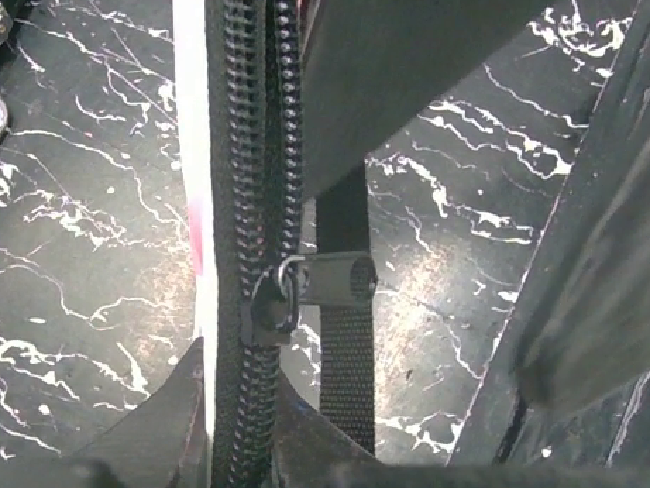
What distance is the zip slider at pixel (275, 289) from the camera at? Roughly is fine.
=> 8 cm
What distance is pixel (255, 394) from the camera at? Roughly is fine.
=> 8 cm
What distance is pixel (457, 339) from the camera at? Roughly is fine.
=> 44 cm
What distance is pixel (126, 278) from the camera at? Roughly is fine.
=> 40 cm
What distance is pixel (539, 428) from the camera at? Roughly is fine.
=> 44 cm
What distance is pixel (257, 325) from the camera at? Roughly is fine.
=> 8 cm
